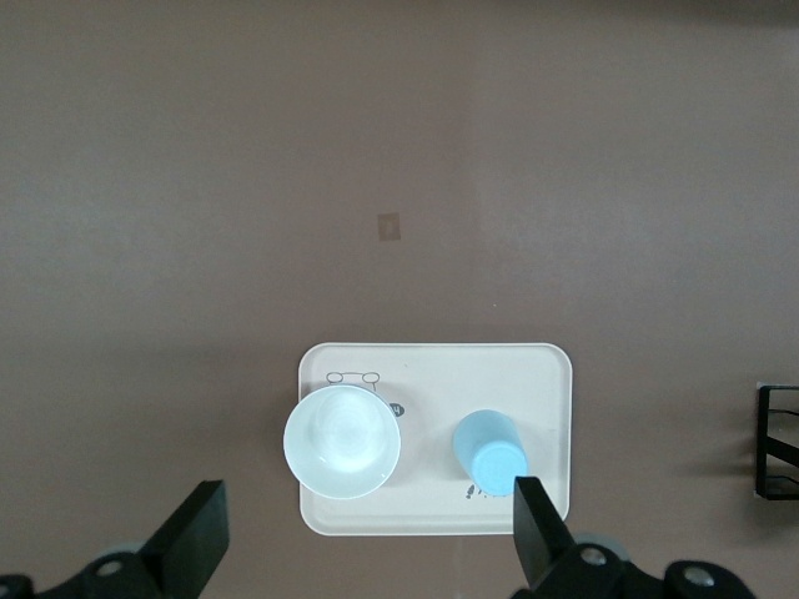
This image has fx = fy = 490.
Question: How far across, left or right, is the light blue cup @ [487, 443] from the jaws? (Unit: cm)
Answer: Approximately 9.1 centimetres to the right.

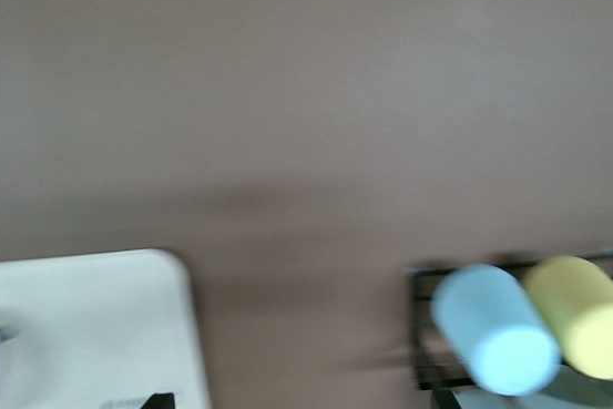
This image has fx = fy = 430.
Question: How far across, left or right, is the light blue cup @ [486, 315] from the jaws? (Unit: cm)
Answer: Approximately 12.4 centimetres to the right.

